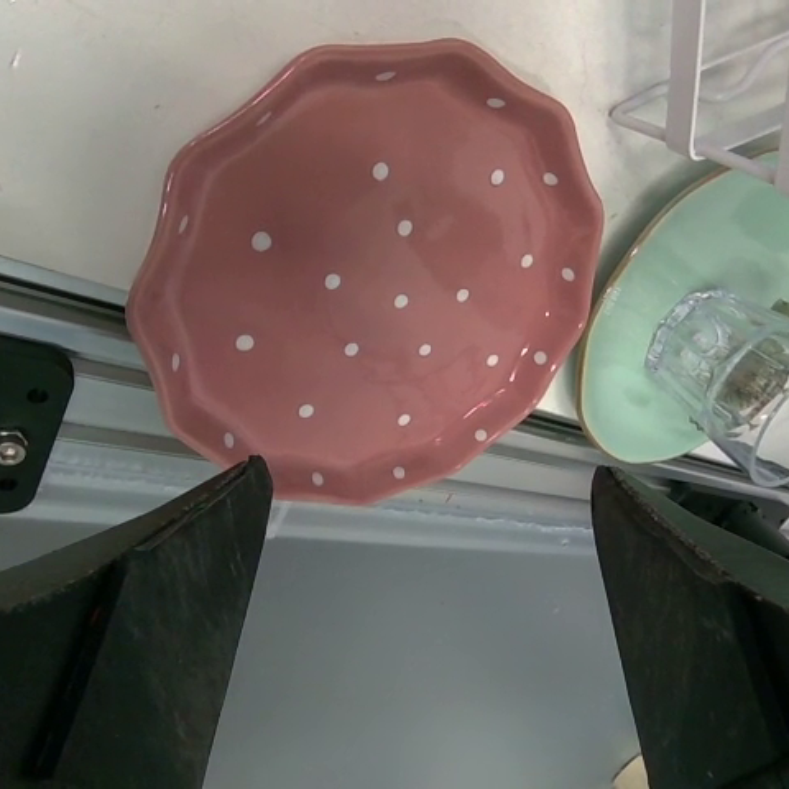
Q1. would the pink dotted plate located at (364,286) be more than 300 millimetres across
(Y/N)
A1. N

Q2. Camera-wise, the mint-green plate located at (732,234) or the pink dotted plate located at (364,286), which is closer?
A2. It looks like the pink dotted plate is nearer.

